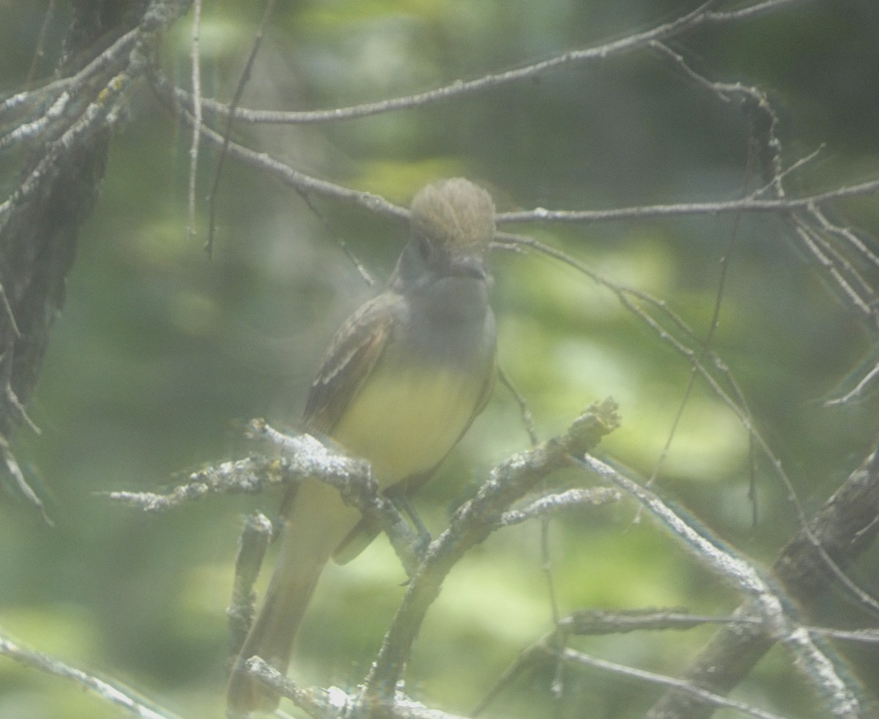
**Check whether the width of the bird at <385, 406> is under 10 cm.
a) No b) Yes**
b

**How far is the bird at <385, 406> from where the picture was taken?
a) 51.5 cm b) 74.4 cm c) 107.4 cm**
b

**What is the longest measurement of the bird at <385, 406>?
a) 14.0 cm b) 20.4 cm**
b

